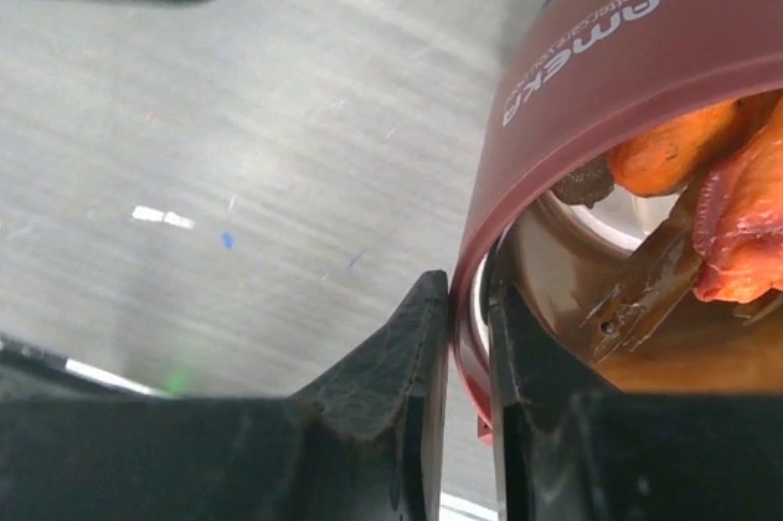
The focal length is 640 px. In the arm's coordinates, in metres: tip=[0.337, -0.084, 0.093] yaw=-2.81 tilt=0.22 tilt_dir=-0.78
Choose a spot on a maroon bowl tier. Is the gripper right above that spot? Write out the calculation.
Maroon bowl tier: at (747, 2)
Going straight down, the gripper lands at: (495, 111)
Offset right in the picture ≈ 0.047 m
Offset up in the picture ≈ 0.069 m
Picture right, in the arm's axes = (cos(yaw), sin(yaw)) = (cos(-2.81), sin(-2.81)) = (-0.946, -0.326)
Picture up, in the arm's axes = (-sin(yaw), cos(yaw)) = (0.326, -0.946)
Move = offset right × picture right + offset up × picture up = 0.047 × (-0.946, -0.326) + 0.069 × (0.326, -0.946) = (-0.022, -0.081) m
Goal = tip + move = (0.337, -0.084) + (-0.022, -0.081) = (0.315, -0.165) m
Length of the move = √((-0.022)² + (-0.081)²) = 0.084 m
Lined up (within 0.02 m)? 0.084 ≥ 0.02, so no
